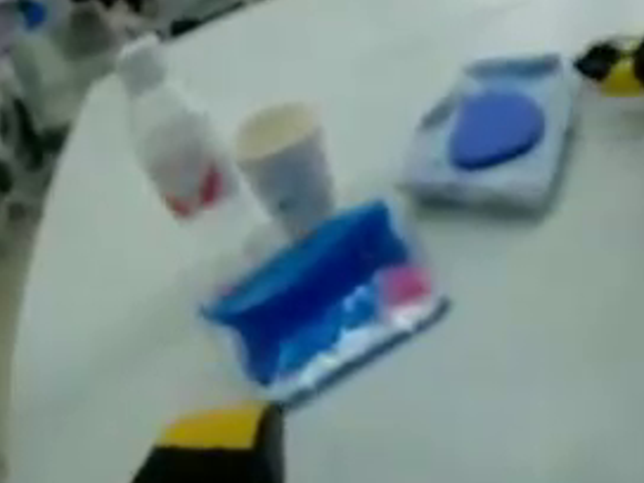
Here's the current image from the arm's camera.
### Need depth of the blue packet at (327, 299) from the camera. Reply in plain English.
That's 11.7 inches.

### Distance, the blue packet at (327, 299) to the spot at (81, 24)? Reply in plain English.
About 92.8 inches apart.

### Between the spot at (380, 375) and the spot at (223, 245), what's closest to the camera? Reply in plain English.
The spot at (380, 375) is closest.

